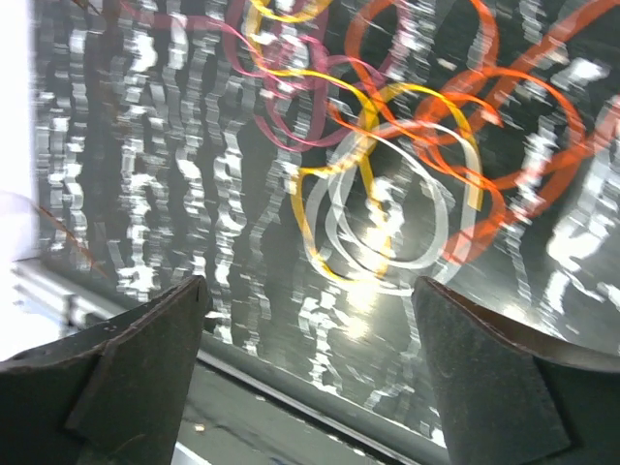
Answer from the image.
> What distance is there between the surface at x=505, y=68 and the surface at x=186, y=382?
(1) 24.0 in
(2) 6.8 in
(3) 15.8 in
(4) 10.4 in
4
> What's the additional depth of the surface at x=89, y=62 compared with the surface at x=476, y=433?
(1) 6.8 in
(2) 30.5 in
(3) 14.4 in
3
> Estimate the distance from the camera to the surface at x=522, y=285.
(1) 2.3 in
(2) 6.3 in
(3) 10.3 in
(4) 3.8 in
3
